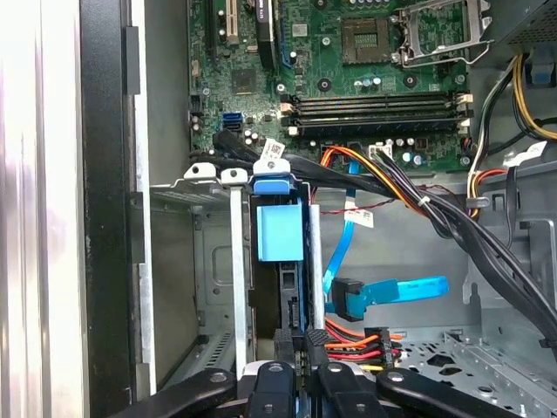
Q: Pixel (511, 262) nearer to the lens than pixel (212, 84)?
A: yes
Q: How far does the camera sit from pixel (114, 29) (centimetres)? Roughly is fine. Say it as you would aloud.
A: fifteen centimetres
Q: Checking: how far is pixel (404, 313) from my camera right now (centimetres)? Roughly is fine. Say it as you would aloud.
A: thirty-two centimetres
